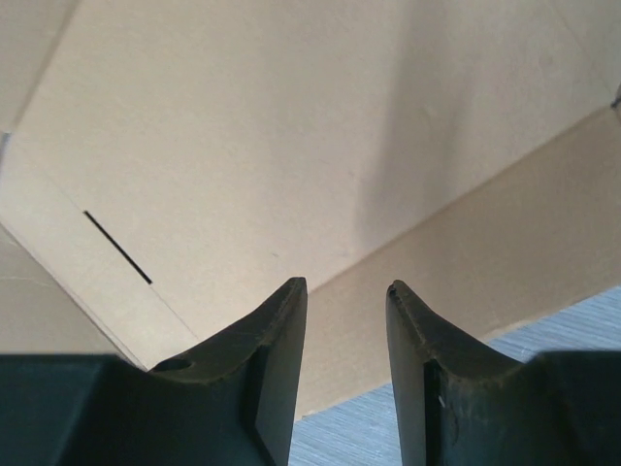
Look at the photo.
The horizontal offset in the image from the tool tip to the cardboard at (341, 148) is 2 millimeters left.
